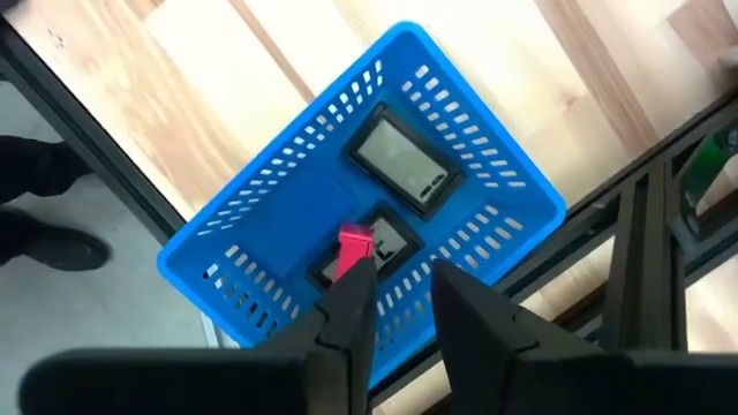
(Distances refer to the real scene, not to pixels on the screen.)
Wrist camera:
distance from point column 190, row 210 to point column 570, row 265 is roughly 223mm
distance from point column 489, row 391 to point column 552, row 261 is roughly 172mm
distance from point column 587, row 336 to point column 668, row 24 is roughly 187mm
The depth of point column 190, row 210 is 217mm.
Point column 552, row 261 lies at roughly 216mm from the camera.
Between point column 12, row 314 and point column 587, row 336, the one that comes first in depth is point column 587, row 336.
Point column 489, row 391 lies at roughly 67mm from the camera.
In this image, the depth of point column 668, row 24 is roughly 214mm.
